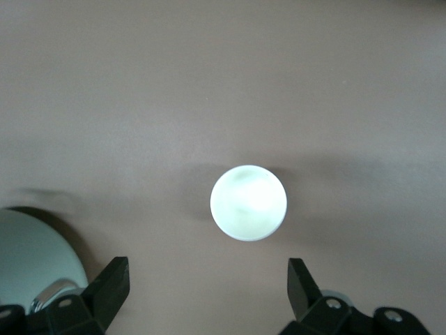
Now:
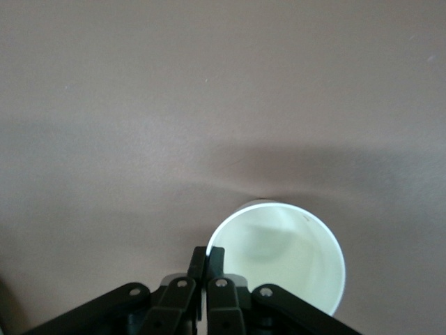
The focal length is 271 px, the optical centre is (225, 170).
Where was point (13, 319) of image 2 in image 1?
[86, 257]
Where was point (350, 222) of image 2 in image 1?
[300, 184]
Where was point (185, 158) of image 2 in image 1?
[194, 148]
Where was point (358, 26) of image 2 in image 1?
[300, 62]
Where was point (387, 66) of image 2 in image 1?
[319, 86]
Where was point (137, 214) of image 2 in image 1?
[165, 185]
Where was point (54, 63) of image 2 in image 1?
[108, 90]
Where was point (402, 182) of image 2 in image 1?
[331, 158]
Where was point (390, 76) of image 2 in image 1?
[321, 92]
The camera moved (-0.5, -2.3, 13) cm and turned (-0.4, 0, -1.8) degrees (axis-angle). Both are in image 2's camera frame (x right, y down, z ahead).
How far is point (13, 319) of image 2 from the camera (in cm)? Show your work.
In image 1: (86, 257)
Lens distortion: small
Without the rotation = (86, 257) rotated by (0.4, 0, 1.8) degrees = (84, 251)
Disparity in x = 84 − 13 = 71 px
Pixels from centre = 84 − 225 = -141 px
Depth = (focal length × move right − pixels from centre × move ahead) ÷ disparity = (271 × (-0.5) − (-141) × 13) ÷ 71 = (-135.5 − (-1833)) ÷ 71 = 1697.5 ÷ 71 = 23.9 cm
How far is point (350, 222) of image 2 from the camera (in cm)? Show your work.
In image 1: (300, 184)
Lens distortion: small
Without the rotation = (300, 184) rotated by (0.4, 0, 1.8) degrees = (300, 184)
Disparity in x = 300 − 350 = -50 px
Pixels from centre = 300 − 225 = 75 px
Depth = (focal length × move right − pixels from centre × move ahead) ÷ disparity = (271 × (-0.5) − 75 × 13) ÷ (-50) = (-135.5 − 975) ÷ (-50) = -1110.5 ÷ (-50) = 22.2 cm
